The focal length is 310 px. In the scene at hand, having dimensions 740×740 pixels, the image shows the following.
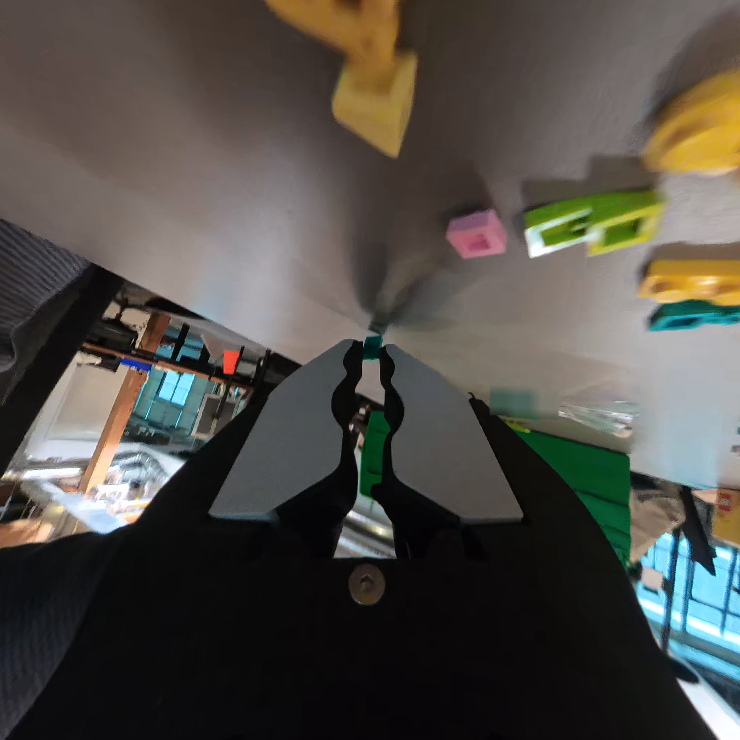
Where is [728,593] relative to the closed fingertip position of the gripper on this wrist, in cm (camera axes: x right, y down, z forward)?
(436.3, 273.2, 363.4)

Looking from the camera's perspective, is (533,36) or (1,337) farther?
(1,337)

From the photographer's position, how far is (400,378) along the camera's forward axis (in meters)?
0.103

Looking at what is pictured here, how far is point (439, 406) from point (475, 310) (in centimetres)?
3.0

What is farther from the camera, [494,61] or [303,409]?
[303,409]

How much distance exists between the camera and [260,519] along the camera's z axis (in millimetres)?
62

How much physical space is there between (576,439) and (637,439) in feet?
0.341

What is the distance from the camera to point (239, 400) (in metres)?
2.655

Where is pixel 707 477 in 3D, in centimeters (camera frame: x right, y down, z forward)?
(35.0, 11.2, 32.2)

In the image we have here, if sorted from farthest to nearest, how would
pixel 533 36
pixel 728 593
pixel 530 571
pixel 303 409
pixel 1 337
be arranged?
1. pixel 728 593
2. pixel 1 337
3. pixel 303 409
4. pixel 530 571
5. pixel 533 36

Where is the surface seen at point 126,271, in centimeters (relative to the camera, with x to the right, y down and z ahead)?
(-13.1, -5.3, 16.8)

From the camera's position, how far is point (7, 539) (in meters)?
2.957

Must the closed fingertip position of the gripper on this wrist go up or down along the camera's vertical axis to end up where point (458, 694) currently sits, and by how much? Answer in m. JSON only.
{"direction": "down", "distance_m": 0.051}

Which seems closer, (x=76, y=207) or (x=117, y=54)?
(x=117, y=54)

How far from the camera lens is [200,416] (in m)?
2.456

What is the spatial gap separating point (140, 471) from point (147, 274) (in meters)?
5.175

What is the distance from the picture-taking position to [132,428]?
444.4 centimetres

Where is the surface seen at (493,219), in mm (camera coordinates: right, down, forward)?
(21, -25, 52)

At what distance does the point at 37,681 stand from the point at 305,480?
331 mm

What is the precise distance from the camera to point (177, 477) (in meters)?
0.069

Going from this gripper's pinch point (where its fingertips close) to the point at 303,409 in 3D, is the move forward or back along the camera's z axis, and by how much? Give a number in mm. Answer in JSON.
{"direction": "back", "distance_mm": 54}

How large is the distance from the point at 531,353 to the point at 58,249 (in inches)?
10.01

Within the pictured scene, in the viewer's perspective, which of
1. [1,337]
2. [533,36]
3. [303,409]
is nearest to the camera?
[533,36]

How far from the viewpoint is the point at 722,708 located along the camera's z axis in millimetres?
2977

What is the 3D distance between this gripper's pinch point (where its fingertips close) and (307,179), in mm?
89

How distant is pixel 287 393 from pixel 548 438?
0.346m

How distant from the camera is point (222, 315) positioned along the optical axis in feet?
0.705
